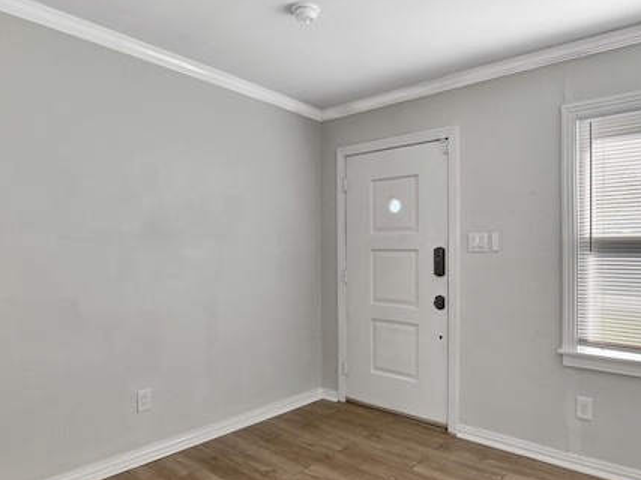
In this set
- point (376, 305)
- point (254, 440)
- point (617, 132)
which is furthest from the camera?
point (376, 305)

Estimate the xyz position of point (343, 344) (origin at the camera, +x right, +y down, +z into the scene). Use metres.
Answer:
(0.20, 0.89, 3.68)

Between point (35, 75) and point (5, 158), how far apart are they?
458mm

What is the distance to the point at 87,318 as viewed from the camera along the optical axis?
8.16 ft

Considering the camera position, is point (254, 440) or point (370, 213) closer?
point (254, 440)

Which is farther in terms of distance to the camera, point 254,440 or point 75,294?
point 254,440

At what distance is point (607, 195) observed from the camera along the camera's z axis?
2.45 m

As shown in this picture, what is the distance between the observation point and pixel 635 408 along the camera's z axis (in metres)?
2.25

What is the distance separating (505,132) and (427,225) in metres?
0.81

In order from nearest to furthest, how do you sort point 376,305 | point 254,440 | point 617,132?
point 617,132, point 254,440, point 376,305

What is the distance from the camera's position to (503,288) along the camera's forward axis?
2785 mm

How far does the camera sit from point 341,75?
313 cm

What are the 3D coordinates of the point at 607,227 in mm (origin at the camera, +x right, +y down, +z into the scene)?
(1660, -71, 2442)

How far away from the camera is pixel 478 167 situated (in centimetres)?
294

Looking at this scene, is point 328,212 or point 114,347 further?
point 328,212

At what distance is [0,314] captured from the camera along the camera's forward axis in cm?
221

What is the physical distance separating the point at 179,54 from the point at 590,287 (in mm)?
2888

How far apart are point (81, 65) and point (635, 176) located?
3115 millimetres

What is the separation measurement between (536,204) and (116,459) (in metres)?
2.94

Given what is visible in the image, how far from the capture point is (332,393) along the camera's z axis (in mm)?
3739

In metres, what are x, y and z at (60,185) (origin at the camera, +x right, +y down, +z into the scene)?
(-1.37, -0.28, 2.43)

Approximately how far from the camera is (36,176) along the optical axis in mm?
2357

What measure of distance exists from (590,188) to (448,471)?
187cm
